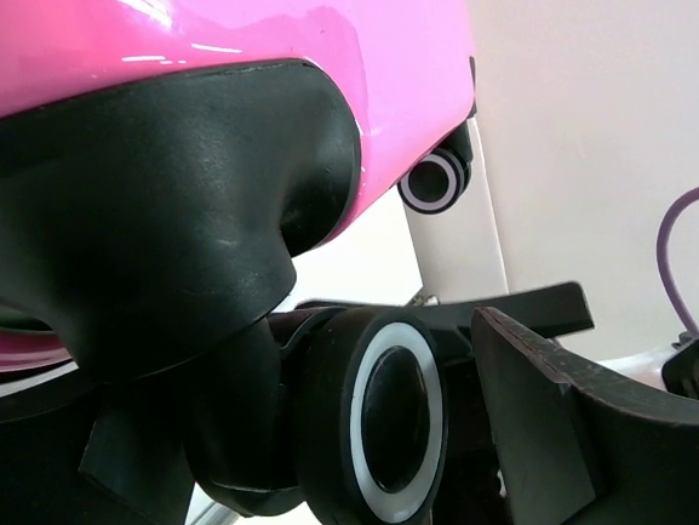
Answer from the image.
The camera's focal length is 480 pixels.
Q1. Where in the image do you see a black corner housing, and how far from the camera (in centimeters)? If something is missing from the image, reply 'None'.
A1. column 158, row 233, 6.3 centimeters

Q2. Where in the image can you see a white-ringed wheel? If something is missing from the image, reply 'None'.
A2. column 390, row 421

